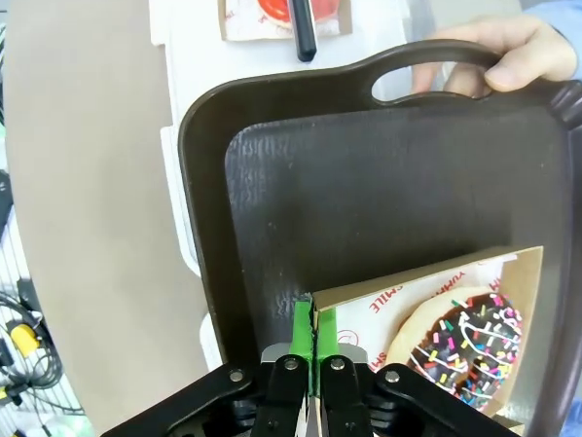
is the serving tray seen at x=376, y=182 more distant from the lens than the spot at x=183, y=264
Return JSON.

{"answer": false}

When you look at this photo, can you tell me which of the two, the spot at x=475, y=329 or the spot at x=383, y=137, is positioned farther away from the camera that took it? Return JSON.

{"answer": "spot at x=383, y=137"}

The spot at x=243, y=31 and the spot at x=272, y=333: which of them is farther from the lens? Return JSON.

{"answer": "spot at x=243, y=31"}

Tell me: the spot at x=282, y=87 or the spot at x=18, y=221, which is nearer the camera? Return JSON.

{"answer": "spot at x=282, y=87"}

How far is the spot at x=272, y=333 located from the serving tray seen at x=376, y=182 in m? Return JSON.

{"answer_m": 0.102}

